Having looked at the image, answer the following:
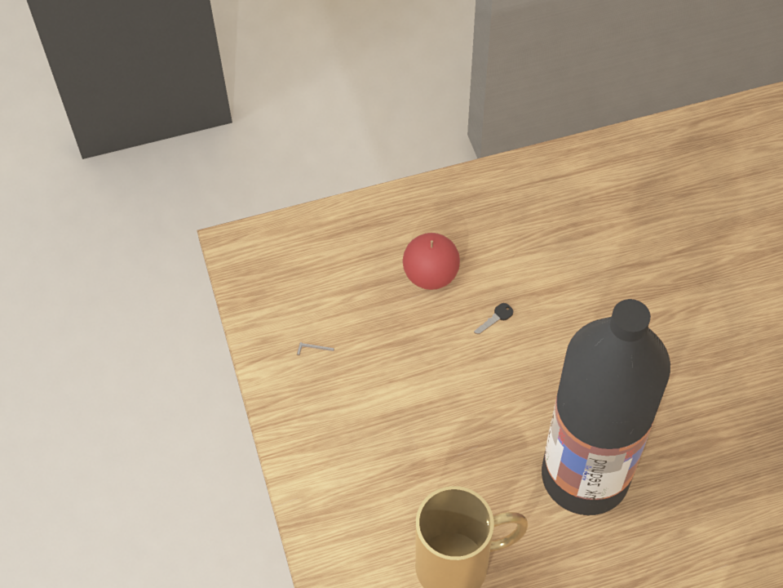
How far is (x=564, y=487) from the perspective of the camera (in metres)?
1.242

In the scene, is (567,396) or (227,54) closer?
(567,396)

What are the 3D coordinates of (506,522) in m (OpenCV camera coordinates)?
(0.103, 0.204, 1.172)

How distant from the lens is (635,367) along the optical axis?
1.055 m

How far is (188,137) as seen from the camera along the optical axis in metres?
2.706

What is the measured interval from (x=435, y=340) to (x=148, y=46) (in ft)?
4.280

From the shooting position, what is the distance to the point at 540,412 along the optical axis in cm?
133.2

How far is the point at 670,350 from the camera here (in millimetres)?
1367

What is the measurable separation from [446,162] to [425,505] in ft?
5.142

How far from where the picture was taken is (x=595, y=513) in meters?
1.270

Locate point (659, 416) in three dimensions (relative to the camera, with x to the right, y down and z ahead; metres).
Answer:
(0.272, 0.125, 1.328)

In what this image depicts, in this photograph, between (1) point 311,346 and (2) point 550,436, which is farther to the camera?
(1) point 311,346

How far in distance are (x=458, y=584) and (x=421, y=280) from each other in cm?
33.5

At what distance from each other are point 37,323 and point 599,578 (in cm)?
152.7

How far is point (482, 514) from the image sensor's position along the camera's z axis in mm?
1185

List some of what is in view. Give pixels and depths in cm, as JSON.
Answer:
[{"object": "bottle", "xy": [604, 410], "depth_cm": 108.1}, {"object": "key", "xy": [497, 316], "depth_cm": 138.7}]

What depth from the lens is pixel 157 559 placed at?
7.333 ft

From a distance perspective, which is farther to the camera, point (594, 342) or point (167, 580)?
point (167, 580)
